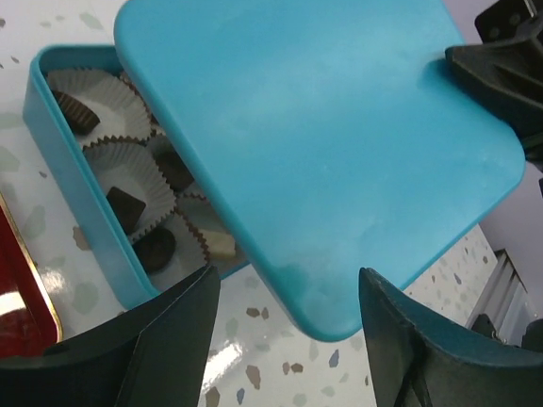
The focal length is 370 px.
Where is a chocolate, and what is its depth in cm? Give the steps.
Pixel: (156, 249)
Endpoints: (149, 234), (166, 266)
Apparent size = √((166 − 149)² + (266 − 234)²) = 36 px
Actual size ≈ 2.7 cm
Depth = focal length × actual size ÷ apparent size = 370 × 2.7 ÷ 36 = 27.8 cm
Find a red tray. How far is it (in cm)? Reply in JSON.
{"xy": [30, 324], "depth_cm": 22.0}
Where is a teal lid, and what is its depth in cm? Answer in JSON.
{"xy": [306, 103], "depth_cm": 17.8}
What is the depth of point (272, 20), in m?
0.177
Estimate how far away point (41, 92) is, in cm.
22.1
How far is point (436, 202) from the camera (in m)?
0.200
